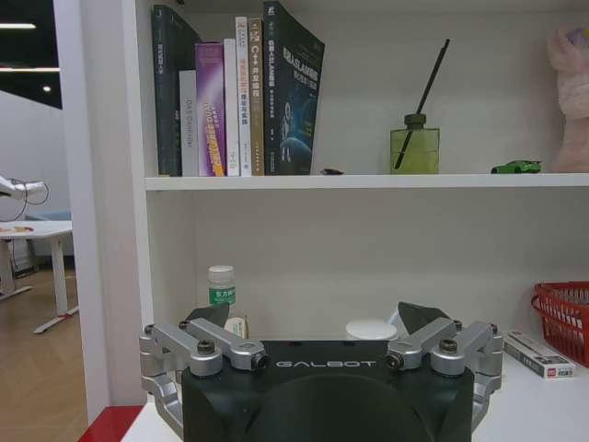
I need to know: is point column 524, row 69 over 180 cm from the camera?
nope
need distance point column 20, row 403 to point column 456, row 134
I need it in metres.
approx. 2.322 m
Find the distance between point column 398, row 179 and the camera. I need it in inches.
approx. 20.3 in
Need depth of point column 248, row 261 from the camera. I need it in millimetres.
approx. 777 mm
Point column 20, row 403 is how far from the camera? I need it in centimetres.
approx. 184.1 cm
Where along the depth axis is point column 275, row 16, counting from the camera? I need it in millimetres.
approx. 535 mm
